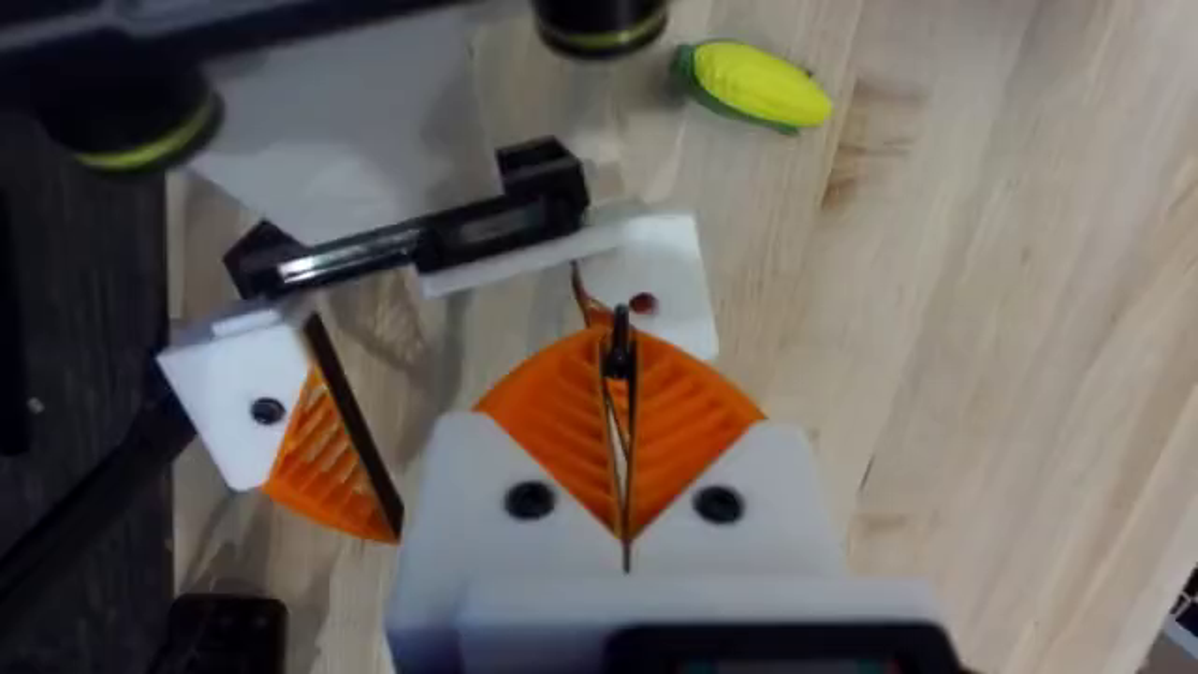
The width across the vegetable works out to 0.035 meters.
Lengthwise, the vegetable comes in at around 0.088 meters.
